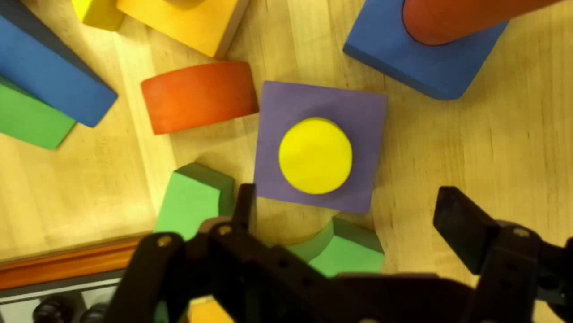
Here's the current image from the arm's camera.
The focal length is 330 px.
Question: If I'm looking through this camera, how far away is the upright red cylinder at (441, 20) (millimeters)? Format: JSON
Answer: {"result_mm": 144}

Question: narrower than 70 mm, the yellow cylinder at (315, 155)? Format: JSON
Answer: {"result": true}

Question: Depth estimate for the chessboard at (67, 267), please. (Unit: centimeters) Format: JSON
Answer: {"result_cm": 27.2}

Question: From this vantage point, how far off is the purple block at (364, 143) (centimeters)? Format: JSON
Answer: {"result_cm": 20.2}

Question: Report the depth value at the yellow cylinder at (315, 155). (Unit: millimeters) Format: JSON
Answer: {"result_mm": 168}

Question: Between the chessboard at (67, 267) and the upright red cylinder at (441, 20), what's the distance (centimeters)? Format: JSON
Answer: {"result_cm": 31.7}

